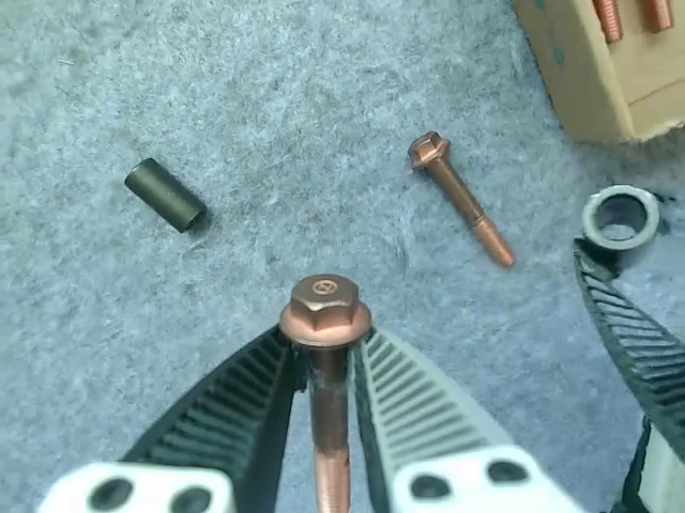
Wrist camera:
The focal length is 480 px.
Which of pixel x=524, y=93 or pixel x=326, y=285 is the shorter distance from the camera?
[a] pixel x=326, y=285
[b] pixel x=524, y=93
-> a
How far does the copper bolt seen at x=326, y=312 lie from the point of view of this shot?
[a] 34 in
[b] 8 in
[c] 17 in
[d] 4 in
-> d
Pixel x=543, y=125 and pixel x=203, y=469: which one is nearer to the camera?
[a] pixel x=543, y=125
[b] pixel x=203, y=469
-> b
What is the distance between the camera and pixel x=495, y=498?
[a] 6 in
[b] 1 in
[c] 3 in
[d] 12 in
-> c
is pixel x=407, y=245 closer than 6.4 in to the camera
[a] Yes
[b] No
-> b
In this picture, how far from the camera is pixel x=316, y=107?
[a] 16 in
[b] 9 in
-> b
How long would a straight line from pixel x=326, y=285 to pixel x=407, y=245 be?
[a] 5 in
[b] 2 in
[c] 1 in
[d] 11 in
-> a
How far are the copper bolt seen at x=326, y=312 and pixel x=543, y=125 from each other?
[a] 4 in
[b] 6 in
-> b
